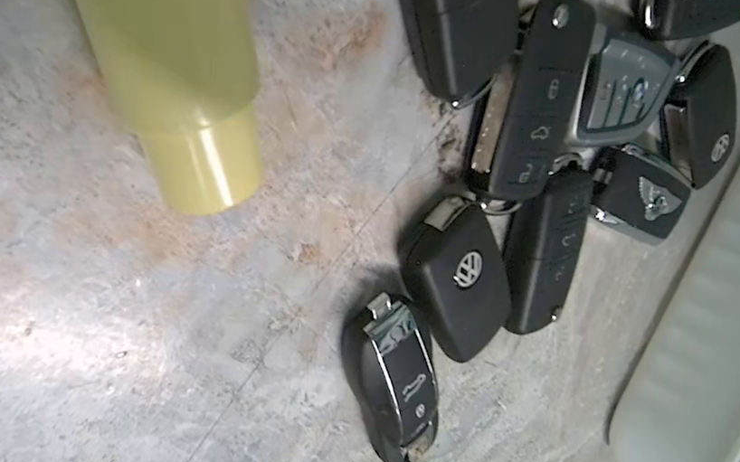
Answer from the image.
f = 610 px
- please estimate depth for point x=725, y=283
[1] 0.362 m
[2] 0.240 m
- 1
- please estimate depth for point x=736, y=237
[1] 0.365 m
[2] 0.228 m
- 1
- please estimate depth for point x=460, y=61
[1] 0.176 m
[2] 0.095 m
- 1
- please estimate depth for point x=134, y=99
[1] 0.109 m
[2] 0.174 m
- 1
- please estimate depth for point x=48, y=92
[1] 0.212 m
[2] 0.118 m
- 2
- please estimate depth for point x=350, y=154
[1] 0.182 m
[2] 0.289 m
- 1
